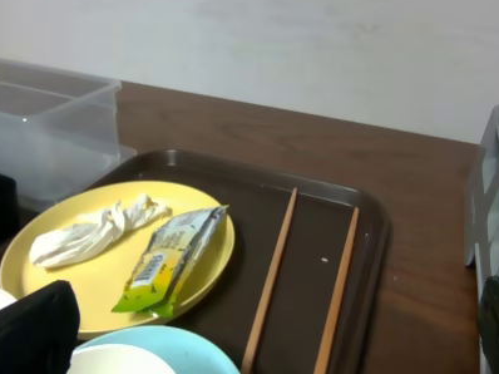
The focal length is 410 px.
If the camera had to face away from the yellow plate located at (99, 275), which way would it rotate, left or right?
Right.
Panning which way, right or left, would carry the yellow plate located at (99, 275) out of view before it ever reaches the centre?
Right.
